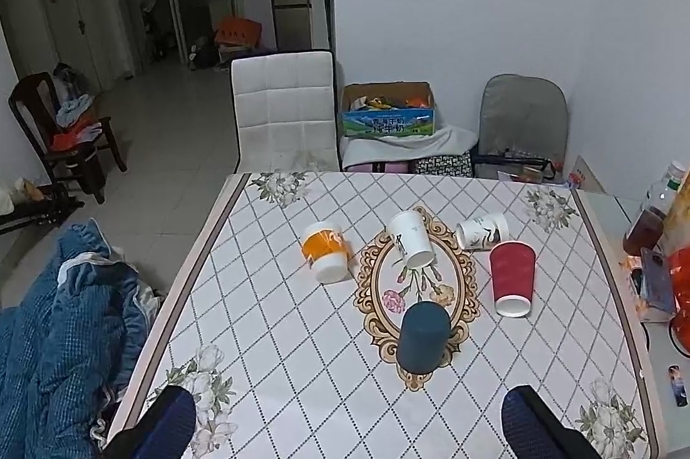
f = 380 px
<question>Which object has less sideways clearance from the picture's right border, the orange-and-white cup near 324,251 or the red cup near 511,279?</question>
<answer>the red cup</answer>
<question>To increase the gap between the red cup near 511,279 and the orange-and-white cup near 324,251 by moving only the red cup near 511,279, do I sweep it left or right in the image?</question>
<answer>right</answer>
